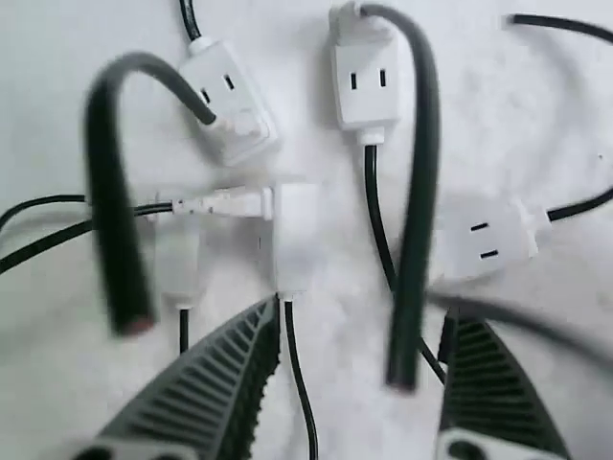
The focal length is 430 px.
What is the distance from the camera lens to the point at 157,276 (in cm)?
18.3

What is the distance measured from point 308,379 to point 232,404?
0.427 feet

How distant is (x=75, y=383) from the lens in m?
0.23

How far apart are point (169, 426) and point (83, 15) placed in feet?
0.59

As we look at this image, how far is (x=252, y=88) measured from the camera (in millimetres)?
177

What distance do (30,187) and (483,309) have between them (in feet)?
0.72

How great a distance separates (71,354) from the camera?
8.76 inches

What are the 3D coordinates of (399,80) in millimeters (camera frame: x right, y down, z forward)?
(41, -58, 174)

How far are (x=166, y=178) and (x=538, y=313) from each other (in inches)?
6.99

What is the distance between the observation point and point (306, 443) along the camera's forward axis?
0.22m

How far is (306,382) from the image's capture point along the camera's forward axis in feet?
0.69

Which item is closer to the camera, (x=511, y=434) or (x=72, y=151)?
(x=511, y=434)

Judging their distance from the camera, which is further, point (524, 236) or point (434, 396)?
point (434, 396)

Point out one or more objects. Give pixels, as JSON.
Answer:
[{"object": "thick black cable", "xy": [417, 240]}]

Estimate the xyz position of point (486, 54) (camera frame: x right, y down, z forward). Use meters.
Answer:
(0.074, -0.067, 0.171)

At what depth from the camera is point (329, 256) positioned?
0.645 ft

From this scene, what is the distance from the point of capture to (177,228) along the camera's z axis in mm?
179

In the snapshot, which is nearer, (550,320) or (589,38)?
(589,38)
